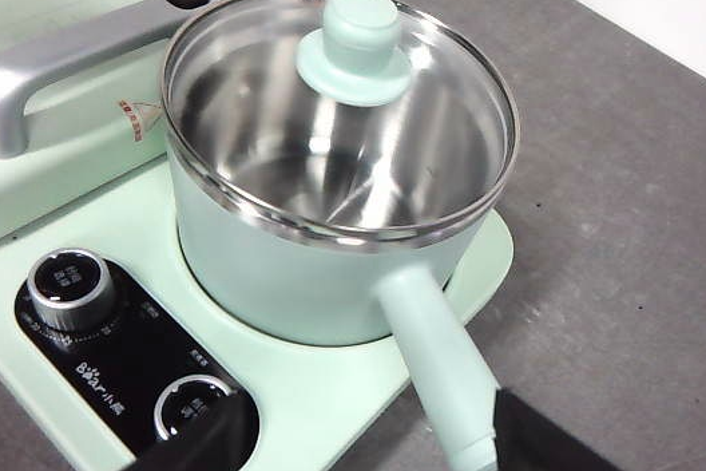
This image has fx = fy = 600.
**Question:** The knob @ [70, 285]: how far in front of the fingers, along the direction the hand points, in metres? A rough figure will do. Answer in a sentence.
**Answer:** The gripper's remaining advance to be level with the knob @ [70, 285] is 0.14 metres.

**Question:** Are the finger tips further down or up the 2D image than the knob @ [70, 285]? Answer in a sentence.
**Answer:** In the 2D image, the finger tips appear further down.

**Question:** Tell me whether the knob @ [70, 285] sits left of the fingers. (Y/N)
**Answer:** Y.

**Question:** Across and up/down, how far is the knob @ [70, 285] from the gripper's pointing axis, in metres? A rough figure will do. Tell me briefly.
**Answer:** Go 0.13 metres left and 0.03 metres down.

